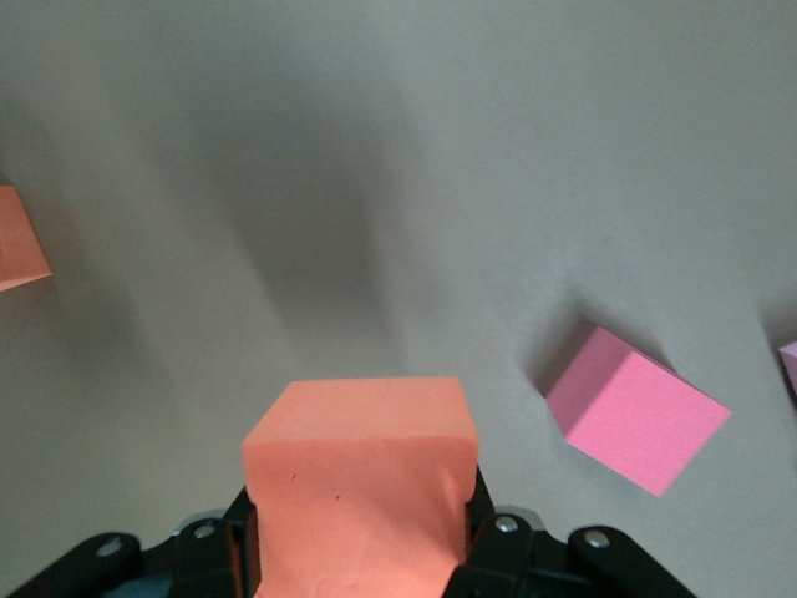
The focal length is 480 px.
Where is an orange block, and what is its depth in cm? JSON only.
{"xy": [361, 466], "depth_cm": 12.0}
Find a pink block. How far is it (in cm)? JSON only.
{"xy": [620, 408], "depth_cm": 24.9}
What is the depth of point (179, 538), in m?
0.110
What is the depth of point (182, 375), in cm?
33.5
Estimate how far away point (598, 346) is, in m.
0.284
